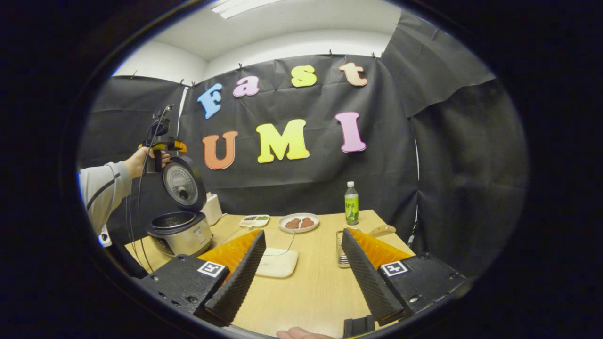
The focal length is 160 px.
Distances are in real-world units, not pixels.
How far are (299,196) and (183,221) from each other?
2.310ft

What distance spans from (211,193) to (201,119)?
2.182 ft

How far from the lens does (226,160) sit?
966 millimetres

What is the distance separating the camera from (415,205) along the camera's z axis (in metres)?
0.817

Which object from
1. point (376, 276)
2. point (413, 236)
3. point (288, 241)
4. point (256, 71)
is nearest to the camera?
point (376, 276)

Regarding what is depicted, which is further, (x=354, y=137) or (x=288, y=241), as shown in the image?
(x=354, y=137)

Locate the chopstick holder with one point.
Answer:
[340, 249]

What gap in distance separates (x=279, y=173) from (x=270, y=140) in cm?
26.3

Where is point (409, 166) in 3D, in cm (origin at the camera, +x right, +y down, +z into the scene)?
(72.8, -5.1, 82.7)

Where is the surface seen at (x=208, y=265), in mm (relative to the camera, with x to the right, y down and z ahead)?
(-57, 64, 62)

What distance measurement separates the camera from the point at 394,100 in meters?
0.833

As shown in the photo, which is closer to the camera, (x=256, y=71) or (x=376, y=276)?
(x=376, y=276)

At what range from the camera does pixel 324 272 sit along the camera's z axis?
32.4 cm

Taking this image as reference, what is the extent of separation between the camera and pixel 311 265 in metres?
0.363

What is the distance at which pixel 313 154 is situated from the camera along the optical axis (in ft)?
3.134

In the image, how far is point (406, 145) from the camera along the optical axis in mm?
829

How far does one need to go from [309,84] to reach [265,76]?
395 mm

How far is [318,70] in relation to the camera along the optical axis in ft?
3.110
